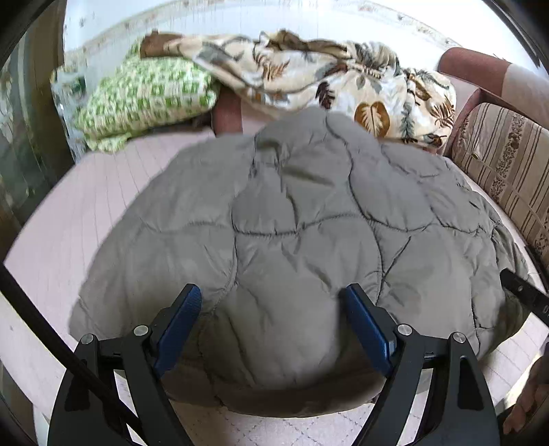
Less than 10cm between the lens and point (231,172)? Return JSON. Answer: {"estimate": false}
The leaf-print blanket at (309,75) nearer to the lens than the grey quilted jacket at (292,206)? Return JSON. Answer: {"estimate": false}
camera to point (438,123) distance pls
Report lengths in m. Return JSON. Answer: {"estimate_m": 0.479}
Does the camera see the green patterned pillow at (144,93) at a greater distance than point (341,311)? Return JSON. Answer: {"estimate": true}
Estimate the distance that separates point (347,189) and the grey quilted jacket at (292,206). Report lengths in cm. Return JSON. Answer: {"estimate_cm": 4.3}
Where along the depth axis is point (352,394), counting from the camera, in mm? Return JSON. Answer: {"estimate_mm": 80}
